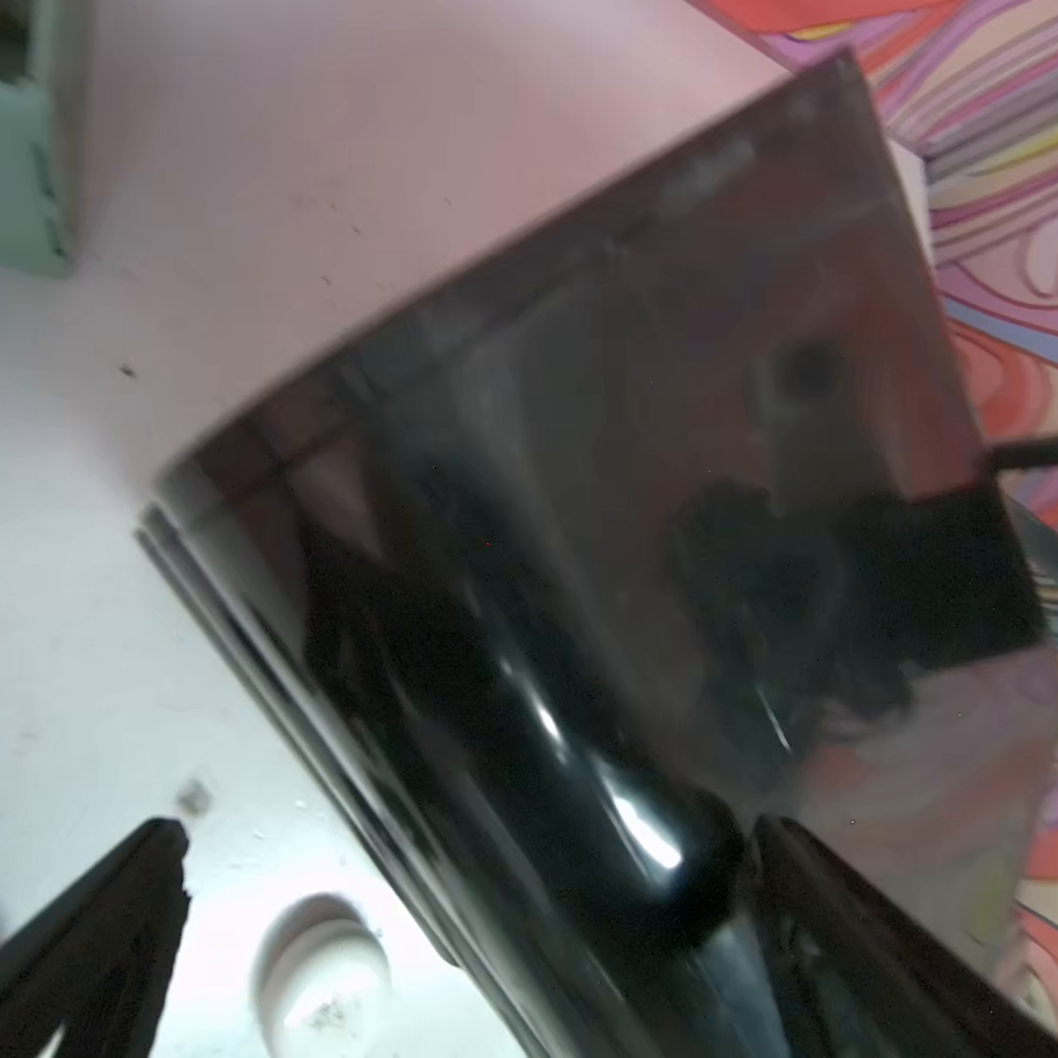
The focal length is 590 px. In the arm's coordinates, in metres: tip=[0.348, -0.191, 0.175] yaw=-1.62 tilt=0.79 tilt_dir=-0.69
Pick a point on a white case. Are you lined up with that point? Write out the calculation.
White case: at (319, 970)
Spot straight below the gripper: (253, 710)
Gap right in the image ≈ 0.023 m
Gap up in the image ≈ -0.088 m
Image right, in the arm's axes = (cos(yaw), sin(yaw)) = (cos(-1.62), sin(-1.62)) = (-0.049, -0.999)
Image up, in the arm's axes = (-sin(yaw), cos(yaw)) = (0.999, -0.049)
Move = gap right × image right + gap up × image up = 0.023 × (-0.049, -0.999) + (-0.088) × (0.999, -0.049) = (-0.089, -0.019) m
Target = tip + move = (0.348, -0.191) + (-0.089, -0.019) = (0.259, -0.210) m
Distance to move = √((-0.089)² + (-0.019)²) = 0.091 m
Lined up (within 0.02 m)? 0.091 ≥ 0.02, so no
